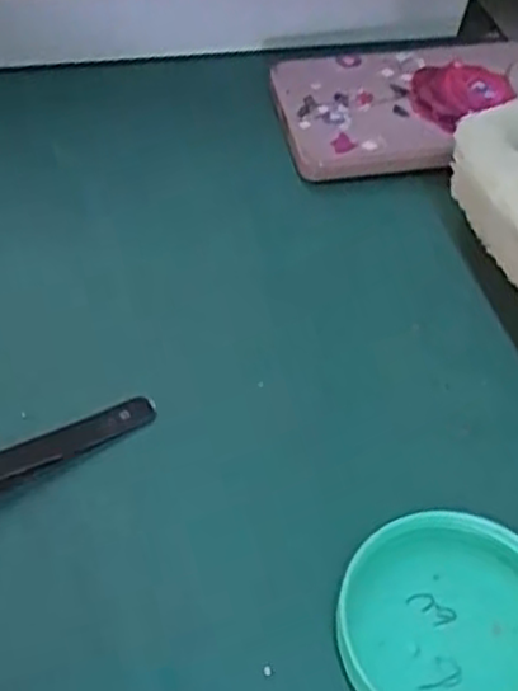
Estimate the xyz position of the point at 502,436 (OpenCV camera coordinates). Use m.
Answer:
(0.082, 0.031, 0.317)

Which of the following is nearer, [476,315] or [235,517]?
[235,517]

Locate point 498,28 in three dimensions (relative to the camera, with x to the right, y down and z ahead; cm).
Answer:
(11.9, -15.8, 47.1)

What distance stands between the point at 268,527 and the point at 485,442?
0.082 m

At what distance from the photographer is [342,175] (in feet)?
1.275

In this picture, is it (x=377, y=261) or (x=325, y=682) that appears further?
(x=377, y=261)

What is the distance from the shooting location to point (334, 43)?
455 millimetres

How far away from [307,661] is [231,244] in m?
0.156

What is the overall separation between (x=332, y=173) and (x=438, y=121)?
0.182ft

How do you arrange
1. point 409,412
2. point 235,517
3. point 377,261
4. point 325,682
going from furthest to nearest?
point 377,261, point 409,412, point 235,517, point 325,682

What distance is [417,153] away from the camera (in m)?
0.390

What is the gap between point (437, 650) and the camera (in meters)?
0.262

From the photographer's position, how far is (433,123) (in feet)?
1.315

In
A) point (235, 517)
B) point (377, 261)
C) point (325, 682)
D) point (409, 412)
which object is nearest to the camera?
point (325, 682)

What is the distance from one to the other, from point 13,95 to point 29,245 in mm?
85

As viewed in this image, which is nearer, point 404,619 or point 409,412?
point 404,619

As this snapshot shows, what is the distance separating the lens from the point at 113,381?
1.024 feet

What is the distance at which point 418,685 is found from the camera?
10.08 inches

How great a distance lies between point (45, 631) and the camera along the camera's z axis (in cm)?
26.3

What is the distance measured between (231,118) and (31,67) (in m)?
0.095

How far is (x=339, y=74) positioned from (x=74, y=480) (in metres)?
0.223

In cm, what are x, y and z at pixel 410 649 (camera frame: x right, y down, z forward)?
(4.2, 8.5, 26.1)

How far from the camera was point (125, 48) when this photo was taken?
42.8 cm
